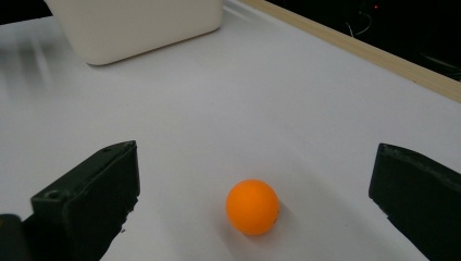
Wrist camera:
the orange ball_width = 0.037 m
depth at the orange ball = 0.161 m
